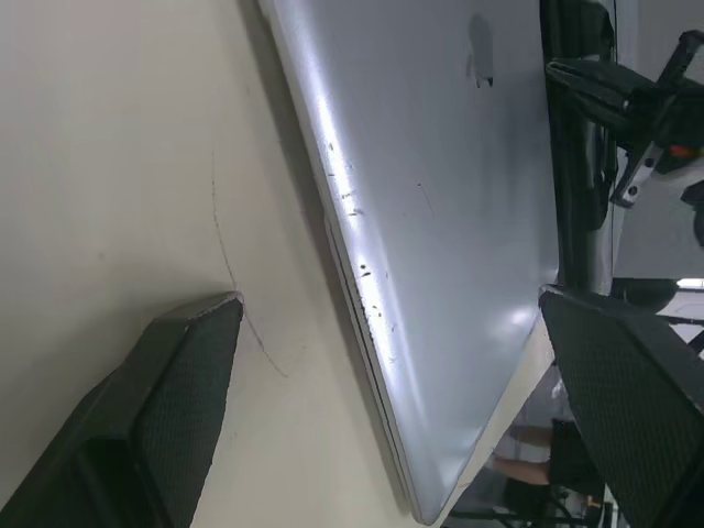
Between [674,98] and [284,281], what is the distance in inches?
10.56

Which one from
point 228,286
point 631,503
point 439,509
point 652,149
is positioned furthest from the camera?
point 652,149

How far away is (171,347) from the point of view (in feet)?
0.226

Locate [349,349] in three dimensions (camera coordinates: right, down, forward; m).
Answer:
(-0.001, 0.026, 0.127)

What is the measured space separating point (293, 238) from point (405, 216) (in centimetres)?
3.6

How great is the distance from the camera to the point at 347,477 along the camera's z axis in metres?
0.135

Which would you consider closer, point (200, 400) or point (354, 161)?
point (200, 400)

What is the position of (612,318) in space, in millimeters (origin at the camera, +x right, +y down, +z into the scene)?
(44, 10, 73)

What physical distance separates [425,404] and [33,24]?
141 millimetres

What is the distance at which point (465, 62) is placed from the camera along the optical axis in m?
0.168

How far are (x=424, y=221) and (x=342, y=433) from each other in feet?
0.229

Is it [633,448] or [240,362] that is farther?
[240,362]

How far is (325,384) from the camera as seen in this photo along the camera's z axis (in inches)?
4.90

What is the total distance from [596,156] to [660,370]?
33.0 cm

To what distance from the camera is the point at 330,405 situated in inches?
4.99

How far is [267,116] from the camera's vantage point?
0.102m

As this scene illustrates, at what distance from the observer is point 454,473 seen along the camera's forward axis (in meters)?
0.175

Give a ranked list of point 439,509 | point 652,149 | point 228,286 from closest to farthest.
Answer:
1. point 228,286
2. point 439,509
3. point 652,149

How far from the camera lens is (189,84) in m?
0.088

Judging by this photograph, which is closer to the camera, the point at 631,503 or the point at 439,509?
the point at 631,503

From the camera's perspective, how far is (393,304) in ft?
0.423

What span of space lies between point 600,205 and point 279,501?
0.354 m

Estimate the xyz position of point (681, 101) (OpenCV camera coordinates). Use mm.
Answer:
(191, -93, 251)
